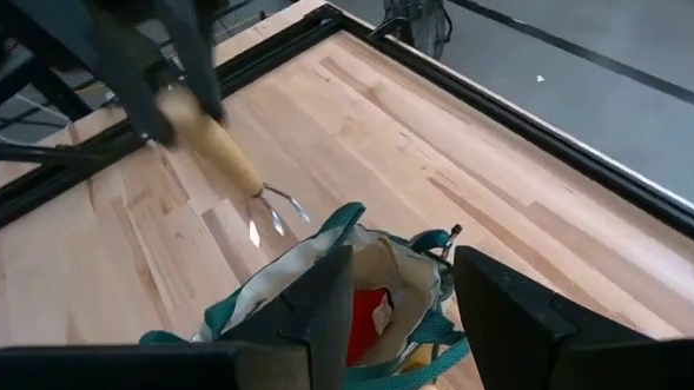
If the camera turned toward the wooden handle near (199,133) and badly overshot, from which edge of the view would the wooden handle leave, left or right?

right

Suppose a toy car drives from the wooden handle straight to the photo's left side. Does it have to cross the middle of the photo?

no

